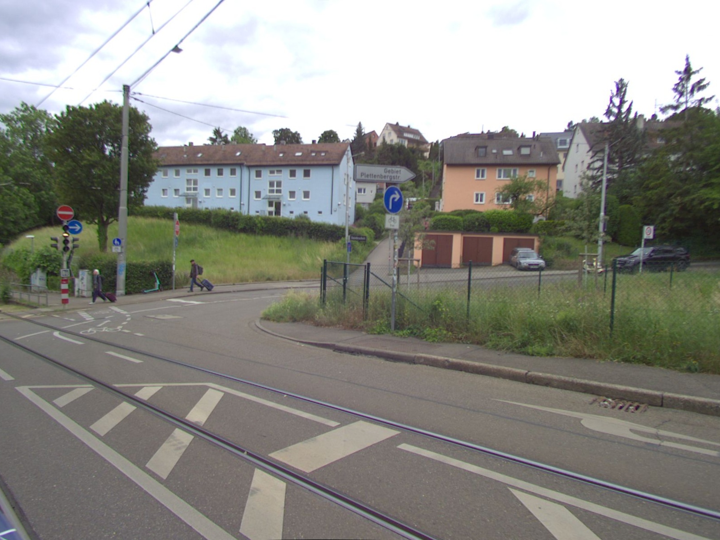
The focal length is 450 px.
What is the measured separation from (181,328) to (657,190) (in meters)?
35.8

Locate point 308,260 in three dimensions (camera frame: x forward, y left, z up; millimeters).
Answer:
(32468, 3739, 649)

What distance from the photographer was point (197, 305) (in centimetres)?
1840

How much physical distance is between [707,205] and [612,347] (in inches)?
1309

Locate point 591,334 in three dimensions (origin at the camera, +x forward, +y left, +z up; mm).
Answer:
(7827, -3853, -1046)

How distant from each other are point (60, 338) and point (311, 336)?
241 inches

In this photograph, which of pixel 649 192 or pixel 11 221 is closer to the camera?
pixel 649 192

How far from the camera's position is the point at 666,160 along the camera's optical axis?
117 ft

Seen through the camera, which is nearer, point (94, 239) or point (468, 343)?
point (468, 343)

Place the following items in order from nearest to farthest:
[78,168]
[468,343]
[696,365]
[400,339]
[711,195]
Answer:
[696,365]
[468,343]
[400,339]
[711,195]
[78,168]

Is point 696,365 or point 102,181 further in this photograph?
point 102,181

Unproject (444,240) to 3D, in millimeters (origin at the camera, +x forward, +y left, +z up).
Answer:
(35813, -6548, 2262)

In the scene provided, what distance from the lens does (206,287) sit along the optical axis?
2485 centimetres

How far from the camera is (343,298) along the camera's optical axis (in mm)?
12580

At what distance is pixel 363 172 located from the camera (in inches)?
385

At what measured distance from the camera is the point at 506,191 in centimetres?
4597

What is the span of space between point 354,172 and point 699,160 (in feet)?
119

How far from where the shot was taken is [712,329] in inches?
271

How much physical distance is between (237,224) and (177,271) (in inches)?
880

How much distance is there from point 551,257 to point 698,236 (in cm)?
1080

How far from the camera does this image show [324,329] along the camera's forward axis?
10996 mm

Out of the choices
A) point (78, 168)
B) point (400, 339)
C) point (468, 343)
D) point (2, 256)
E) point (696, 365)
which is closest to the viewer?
point (696, 365)

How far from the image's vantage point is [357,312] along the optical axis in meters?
11.3
